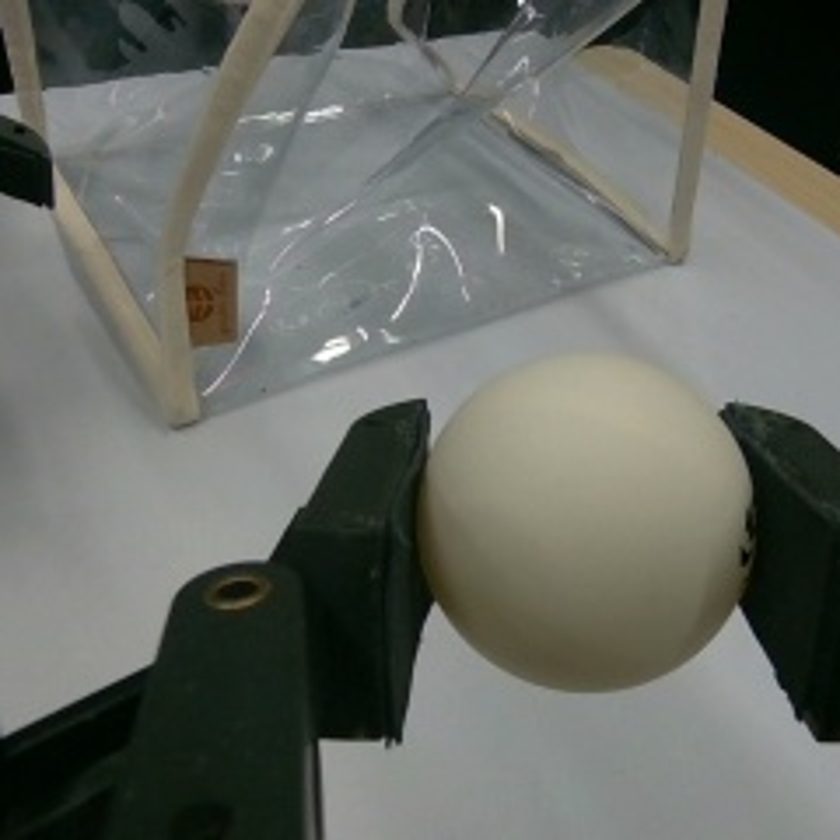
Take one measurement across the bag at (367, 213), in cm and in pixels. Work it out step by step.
True size: about 29.2 cm
Endpoints: (57, 213), (691, 213)
Apparent size = 691 - 57 = 634 px
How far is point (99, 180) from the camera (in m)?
0.367
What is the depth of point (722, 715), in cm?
21.9
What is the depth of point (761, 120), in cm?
154.0
